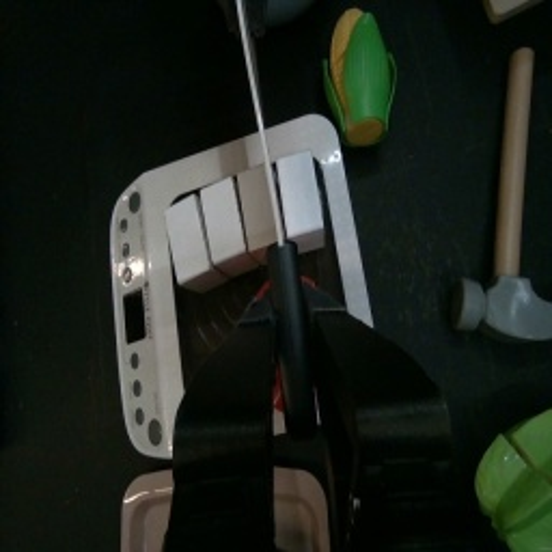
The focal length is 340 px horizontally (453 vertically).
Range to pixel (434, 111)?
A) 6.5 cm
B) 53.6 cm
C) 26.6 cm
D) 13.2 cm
C)
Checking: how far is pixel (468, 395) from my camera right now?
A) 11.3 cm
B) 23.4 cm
B)
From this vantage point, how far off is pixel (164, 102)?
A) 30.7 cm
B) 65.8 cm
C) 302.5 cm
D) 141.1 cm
A)
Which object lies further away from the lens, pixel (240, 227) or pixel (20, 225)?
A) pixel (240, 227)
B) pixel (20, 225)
B)
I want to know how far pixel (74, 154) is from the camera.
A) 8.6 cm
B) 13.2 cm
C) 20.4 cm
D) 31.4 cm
D)
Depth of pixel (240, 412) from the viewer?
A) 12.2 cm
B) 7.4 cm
B)
